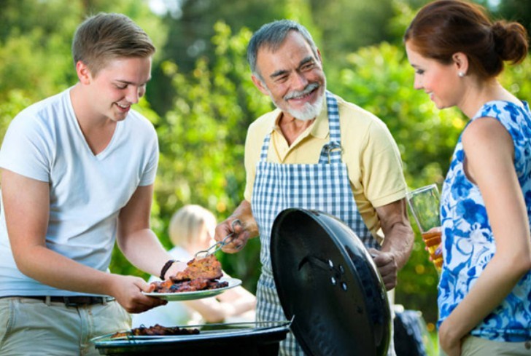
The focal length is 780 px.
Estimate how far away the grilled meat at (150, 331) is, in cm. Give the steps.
Endpoints: (111, 335), (200, 331)
Real size ≈ 27.0 cm
Size in pixels = √((200 - 111)² + (335 - 331)²) = 89 px
Distance = focal length × real size / size in pixels = 780 × 27.0 / 89 = 236.6 cm
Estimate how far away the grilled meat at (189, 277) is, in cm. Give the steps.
Endpoints: (149, 286), (222, 269)
Real size ≈ 24.4 cm
Size in pixels = √((222 - 149)² + (286 - 269)²) = 75 px
Distance = focal length × real size / size in pixels = 780 × 24.4 / 75 = 253.8 cm
